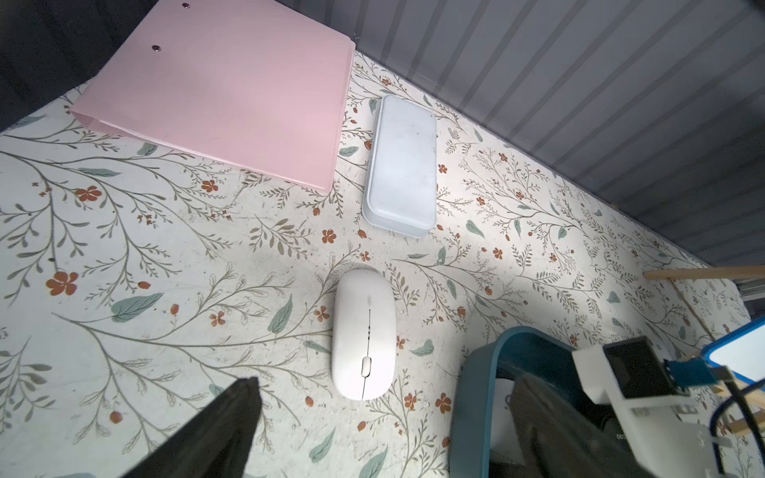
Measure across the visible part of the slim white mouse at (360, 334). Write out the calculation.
Real size: about 5.6 cm
Opposite edges: (333, 333), (395, 336)
Apparent size = sqrt((395 - 333)^2 + (336 - 333)^2) = 62 px
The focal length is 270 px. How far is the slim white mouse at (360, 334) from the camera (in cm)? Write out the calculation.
Distance = focal length * real size / apparent size = 270 * 5.6 / 62 = 24.4 cm
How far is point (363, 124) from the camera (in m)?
0.39
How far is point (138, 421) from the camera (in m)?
0.19
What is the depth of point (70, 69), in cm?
29.8
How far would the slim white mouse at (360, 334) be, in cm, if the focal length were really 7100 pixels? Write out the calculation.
Distance = focal length * real size / apparent size = 7100 * 5.6 / 62 = 641.3 cm
